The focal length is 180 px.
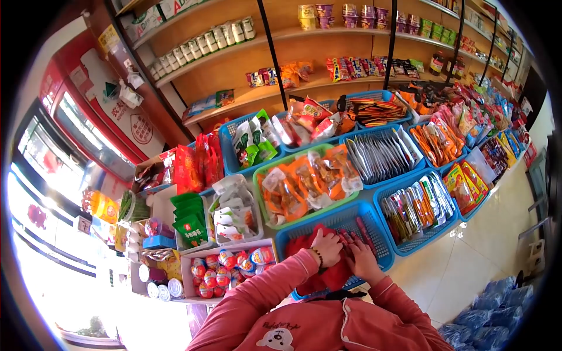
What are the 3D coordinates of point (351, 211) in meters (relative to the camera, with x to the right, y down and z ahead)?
(0.226, 0.119, 0.572)

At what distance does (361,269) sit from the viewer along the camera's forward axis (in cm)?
40.6

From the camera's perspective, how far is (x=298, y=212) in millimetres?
564

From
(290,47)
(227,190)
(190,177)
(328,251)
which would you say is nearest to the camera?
(328,251)

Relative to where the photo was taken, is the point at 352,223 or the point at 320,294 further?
the point at 352,223

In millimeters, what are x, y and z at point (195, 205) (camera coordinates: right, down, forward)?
(-305, 96, 558)

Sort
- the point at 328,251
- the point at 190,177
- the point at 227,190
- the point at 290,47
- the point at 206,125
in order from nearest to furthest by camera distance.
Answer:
1. the point at 328,251
2. the point at 227,190
3. the point at 190,177
4. the point at 290,47
5. the point at 206,125

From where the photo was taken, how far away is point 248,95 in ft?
4.806

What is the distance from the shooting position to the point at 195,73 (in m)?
1.268

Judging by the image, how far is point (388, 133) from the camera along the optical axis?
0.669 meters

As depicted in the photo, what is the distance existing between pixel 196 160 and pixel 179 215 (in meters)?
0.256

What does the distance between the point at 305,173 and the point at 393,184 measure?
324mm

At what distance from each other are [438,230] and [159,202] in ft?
3.845

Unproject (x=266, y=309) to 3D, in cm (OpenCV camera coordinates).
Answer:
(-4.0, 28.4, 31.0)

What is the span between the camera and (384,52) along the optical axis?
1.232m

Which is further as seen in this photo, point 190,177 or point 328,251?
point 190,177

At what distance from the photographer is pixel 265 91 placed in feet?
4.724

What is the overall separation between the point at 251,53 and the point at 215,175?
1.157m

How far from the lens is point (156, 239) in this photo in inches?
21.04

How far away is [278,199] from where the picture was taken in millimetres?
609

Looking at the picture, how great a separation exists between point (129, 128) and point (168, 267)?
1427mm

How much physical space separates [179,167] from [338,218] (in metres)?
0.683
